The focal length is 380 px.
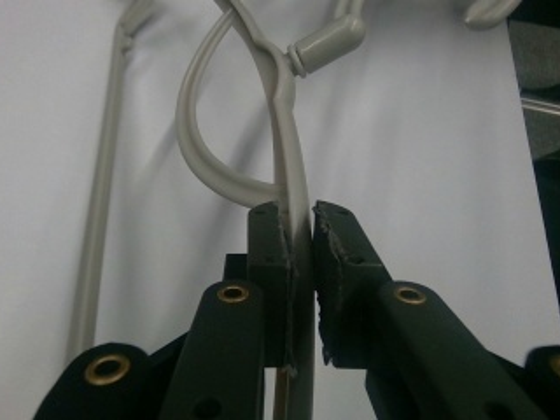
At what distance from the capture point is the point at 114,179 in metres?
0.20

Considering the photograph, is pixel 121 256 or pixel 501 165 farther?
pixel 501 165

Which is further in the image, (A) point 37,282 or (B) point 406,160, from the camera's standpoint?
(B) point 406,160

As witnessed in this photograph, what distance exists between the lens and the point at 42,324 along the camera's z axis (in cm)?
15.9

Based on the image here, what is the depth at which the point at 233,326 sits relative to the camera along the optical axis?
0.198ft

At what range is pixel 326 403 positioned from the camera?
6.02 inches

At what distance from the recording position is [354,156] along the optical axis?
8.84 inches

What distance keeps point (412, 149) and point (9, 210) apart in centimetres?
22.5

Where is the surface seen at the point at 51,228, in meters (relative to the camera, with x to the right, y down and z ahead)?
(-0.114, 0.009, 0.184)

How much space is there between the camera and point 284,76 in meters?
0.13

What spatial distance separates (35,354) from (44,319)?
15mm

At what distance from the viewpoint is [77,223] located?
187 mm

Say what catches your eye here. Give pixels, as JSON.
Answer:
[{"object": "hanger", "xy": [279, 112]}]

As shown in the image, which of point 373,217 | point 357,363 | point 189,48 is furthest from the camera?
point 189,48

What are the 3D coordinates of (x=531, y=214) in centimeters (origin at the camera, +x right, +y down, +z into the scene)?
(13.6, 0.2, 21.1)

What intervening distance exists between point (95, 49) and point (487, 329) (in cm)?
29.2

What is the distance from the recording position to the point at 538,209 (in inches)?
8.40
